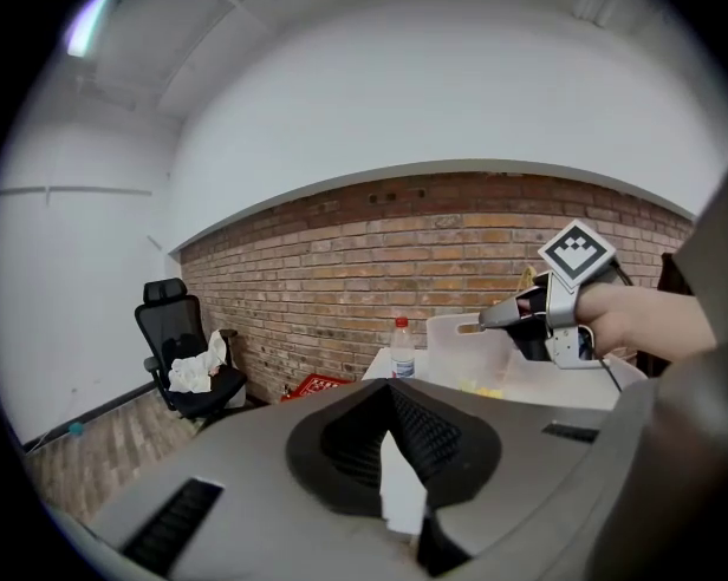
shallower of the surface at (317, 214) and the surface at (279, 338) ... the surface at (317, 214)
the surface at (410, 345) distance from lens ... 0.411 m
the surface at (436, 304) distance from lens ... 0.635 m
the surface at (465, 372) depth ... 0.392 m
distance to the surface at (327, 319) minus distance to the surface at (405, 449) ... 0.744 m
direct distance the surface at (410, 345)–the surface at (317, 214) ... 0.672 m
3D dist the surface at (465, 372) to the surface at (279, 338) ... 0.953 m
